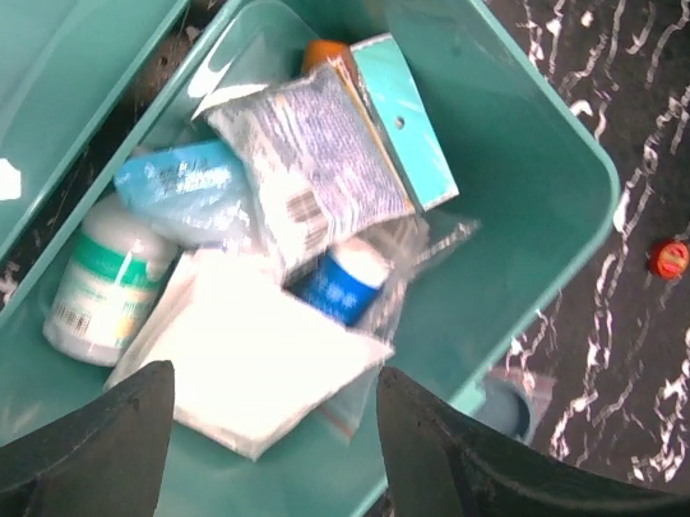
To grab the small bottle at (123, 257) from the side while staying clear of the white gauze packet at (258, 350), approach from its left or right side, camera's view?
left
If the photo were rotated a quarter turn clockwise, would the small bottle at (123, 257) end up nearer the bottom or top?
top
